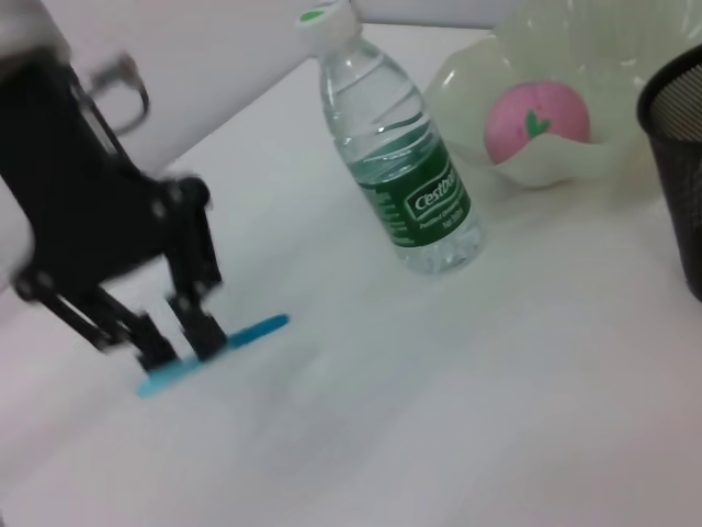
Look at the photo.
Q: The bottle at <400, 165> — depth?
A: approx. 365 millimetres
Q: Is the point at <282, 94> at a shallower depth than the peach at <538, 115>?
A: no
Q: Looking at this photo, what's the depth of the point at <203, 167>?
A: approx. 767 millimetres
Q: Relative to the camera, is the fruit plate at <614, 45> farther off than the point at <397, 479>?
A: yes
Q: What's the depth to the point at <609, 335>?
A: approx. 338 millimetres
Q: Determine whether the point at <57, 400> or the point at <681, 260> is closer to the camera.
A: the point at <681, 260>
